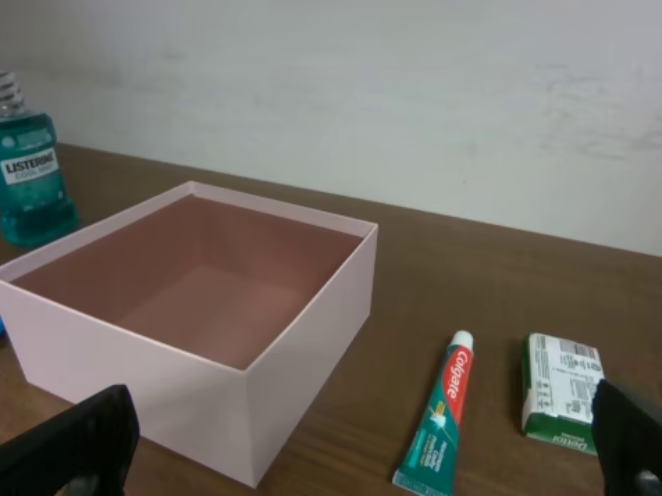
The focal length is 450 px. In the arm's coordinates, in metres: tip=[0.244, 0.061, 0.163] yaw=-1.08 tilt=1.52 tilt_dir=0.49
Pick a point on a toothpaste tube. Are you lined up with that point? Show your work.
Toothpaste tube: at (427, 473)
Going straight down, the gripper lands: below the picture
Error right in the picture ≈ 0.053 m
Error up in the picture ≈ 0.104 m
Picture right, in the arm's axes = (cos(yaw), sin(yaw)) = (cos(-1.08), sin(-1.08)) = (0.471, -0.882)
Picture up, in the arm's axes = (-sin(yaw), cos(yaw)) = (0.882, 0.471)
Move = error right × picture right + error up × picture up = 0.053 × (0.471, -0.882) + 0.104 × (0.882, 0.471) = (0.117, 0.002) m
New position = tip + move = (0.244, 0.061) + (0.117, 0.002) = (0.361, 0.063) m
Length of the move = √(0.117² + 0.002²) = 0.117 m
Lined up (within 0.02 m)? 0.117 ≥ 0.02, so no
